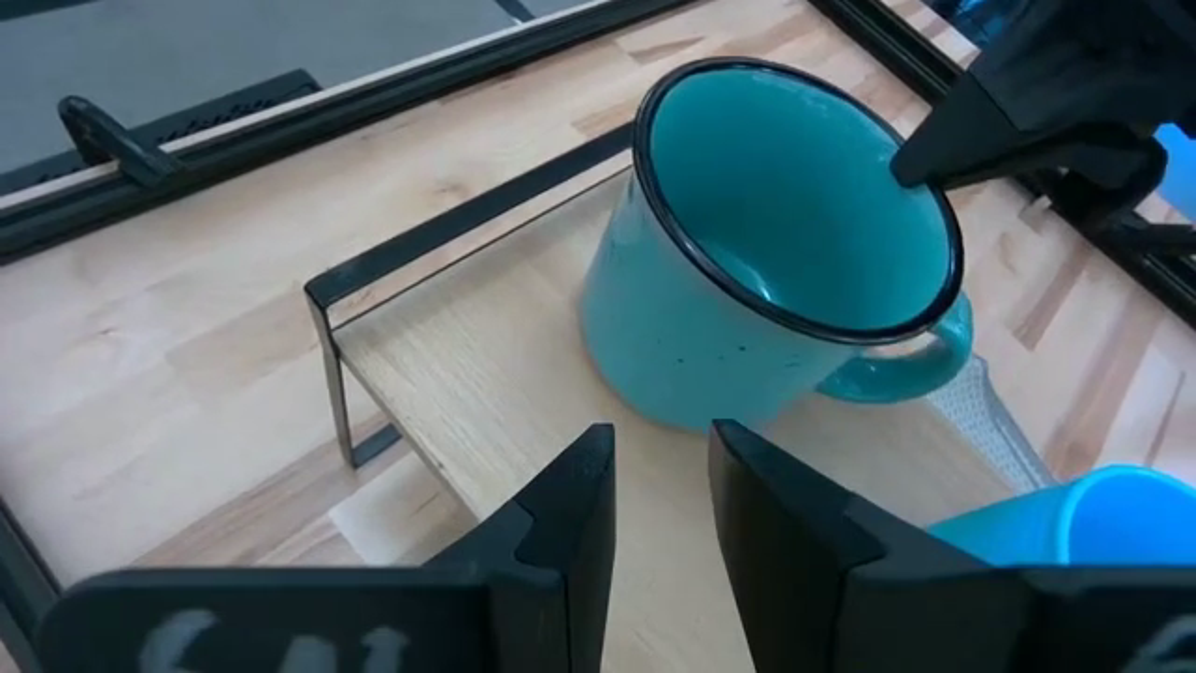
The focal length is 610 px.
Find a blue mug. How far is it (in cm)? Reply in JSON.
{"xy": [778, 262], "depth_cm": 24.5}
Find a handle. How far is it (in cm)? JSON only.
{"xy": [873, 380], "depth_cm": 23.0}
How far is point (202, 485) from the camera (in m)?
0.316
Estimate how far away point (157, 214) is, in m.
0.376
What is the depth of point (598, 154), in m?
0.264
